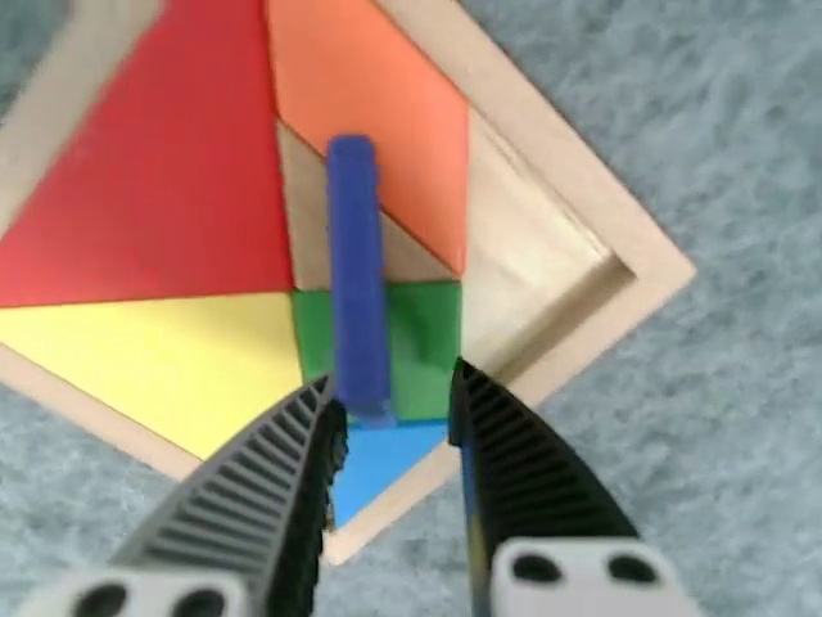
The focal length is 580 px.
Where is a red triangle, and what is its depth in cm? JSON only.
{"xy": [158, 205], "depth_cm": 11.4}
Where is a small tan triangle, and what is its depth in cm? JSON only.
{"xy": [409, 262], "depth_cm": 12.3}
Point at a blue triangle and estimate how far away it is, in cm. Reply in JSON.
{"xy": [380, 453], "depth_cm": 14.7}
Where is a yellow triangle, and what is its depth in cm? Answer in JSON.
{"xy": [189, 366], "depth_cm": 13.2}
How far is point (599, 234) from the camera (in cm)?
12.4
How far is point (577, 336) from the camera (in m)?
0.132
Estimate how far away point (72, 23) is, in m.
0.098
